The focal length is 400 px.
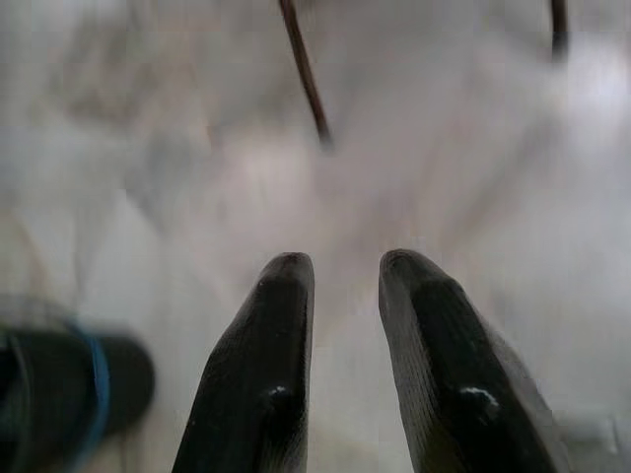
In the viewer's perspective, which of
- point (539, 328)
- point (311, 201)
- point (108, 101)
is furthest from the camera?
point (108, 101)

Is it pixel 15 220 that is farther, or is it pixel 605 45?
pixel 15 220

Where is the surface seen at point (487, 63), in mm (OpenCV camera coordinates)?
(341, -336, 767)

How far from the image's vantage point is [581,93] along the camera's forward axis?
63.0cm

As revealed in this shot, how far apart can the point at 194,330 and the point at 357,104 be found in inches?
22.36

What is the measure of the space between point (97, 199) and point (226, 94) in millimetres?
396

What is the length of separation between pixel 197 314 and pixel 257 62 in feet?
1.797

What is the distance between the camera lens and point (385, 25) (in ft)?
2.742

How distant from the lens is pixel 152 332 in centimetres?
83.9

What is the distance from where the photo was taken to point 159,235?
0.861m

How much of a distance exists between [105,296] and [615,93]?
1040mm

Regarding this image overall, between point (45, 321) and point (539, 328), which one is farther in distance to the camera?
point (45, 321)

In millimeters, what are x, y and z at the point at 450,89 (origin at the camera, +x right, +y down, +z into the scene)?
(273, -292, 788)

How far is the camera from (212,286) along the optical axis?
808 millimetres

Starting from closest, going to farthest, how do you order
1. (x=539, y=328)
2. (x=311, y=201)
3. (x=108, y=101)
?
(x=539, y=328)
(x=311, y=201)
(x=108, y=101)

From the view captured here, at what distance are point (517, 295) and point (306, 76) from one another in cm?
56.8

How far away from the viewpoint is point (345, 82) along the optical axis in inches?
32.31

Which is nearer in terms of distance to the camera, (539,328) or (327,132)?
(539,328)

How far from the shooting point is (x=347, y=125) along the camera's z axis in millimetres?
803

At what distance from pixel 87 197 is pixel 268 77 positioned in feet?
1.700

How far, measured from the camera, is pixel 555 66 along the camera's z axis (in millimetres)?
667

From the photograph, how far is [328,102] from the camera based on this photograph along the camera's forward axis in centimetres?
81.6

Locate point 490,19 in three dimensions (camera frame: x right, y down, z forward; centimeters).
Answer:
(35.5, -43.3, 78.4)
